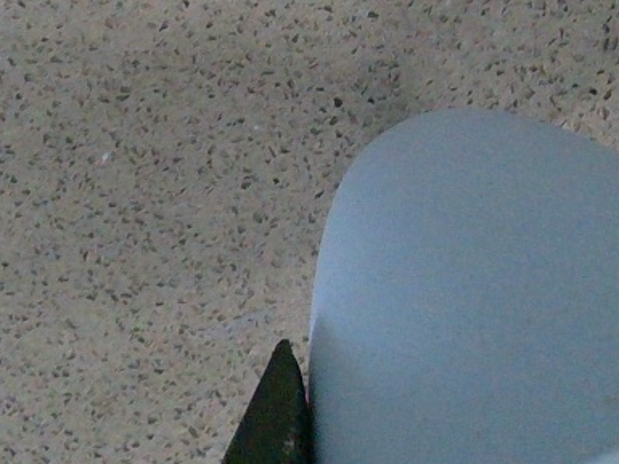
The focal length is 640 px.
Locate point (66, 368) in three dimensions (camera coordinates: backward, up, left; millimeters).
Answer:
(-203, -45, 79)

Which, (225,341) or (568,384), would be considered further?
(225,341)

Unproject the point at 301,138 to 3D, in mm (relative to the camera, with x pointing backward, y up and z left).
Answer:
(-196, 28, 3)

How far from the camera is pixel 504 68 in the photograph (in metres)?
0.19

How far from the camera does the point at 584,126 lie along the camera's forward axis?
0.648 ft

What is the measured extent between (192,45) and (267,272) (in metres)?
0.07

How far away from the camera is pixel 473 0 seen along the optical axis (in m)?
0.19

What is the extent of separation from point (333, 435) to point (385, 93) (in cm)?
13.8

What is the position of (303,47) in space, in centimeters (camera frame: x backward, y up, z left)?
(-19.2, 5.5, 0.2)

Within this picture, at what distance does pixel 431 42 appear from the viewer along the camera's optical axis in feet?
0.63

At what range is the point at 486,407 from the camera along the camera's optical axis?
61 millimetres

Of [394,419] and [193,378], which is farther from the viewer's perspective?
[193,378]

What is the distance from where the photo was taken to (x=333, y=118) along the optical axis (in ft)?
0.64

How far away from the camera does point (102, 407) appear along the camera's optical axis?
0.20 meters

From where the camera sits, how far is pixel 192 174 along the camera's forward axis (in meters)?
0.20

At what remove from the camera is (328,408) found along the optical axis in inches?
3.11

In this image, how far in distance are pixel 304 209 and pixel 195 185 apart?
35 millimetres

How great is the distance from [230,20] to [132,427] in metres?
0.13

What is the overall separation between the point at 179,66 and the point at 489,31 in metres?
0.09

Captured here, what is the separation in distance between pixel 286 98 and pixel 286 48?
0.01 meters
